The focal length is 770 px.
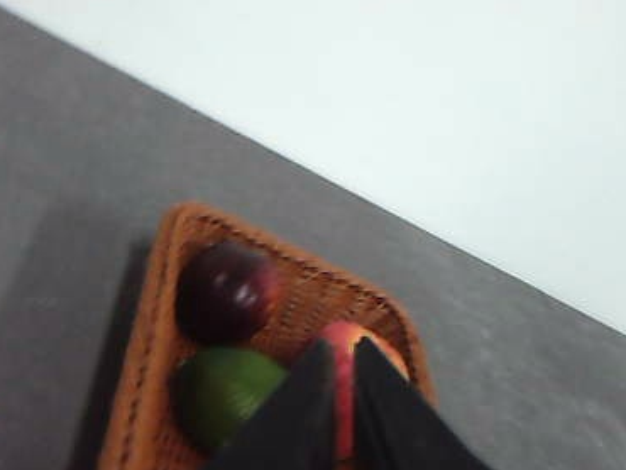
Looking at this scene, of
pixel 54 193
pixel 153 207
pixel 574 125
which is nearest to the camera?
pixel 54 193

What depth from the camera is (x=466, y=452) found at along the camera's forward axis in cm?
8.8

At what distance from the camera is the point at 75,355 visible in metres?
0.435

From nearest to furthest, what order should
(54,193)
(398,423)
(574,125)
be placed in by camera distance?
1. (398,423)
2. (54,193)
3. (574,125)

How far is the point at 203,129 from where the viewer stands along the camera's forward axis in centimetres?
75.5

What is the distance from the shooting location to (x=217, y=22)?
28.72 inches

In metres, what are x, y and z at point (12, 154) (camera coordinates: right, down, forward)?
(-0.210, -0.057, 0.545)

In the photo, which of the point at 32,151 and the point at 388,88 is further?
the point at 388,88

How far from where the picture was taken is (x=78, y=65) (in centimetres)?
70.7

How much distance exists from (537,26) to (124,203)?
0.451 metres

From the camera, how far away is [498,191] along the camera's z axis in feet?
2.845

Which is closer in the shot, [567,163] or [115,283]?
[115,283]

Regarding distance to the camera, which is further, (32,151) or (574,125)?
(574,125)

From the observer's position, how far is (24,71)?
0.643 metres

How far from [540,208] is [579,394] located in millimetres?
221

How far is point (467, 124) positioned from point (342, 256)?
22.1cm

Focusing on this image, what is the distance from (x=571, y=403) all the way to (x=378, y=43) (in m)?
0.399

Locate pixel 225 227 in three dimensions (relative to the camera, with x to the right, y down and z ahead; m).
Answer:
(-0.057, -0.005, 0.506)

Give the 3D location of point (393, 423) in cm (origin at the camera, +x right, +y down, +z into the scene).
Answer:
(1.0, 2.3, 9.4)

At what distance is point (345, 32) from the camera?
2.444 ft

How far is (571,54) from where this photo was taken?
2.558 ft

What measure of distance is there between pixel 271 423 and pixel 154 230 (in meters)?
0.488

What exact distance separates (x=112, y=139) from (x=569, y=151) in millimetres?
496
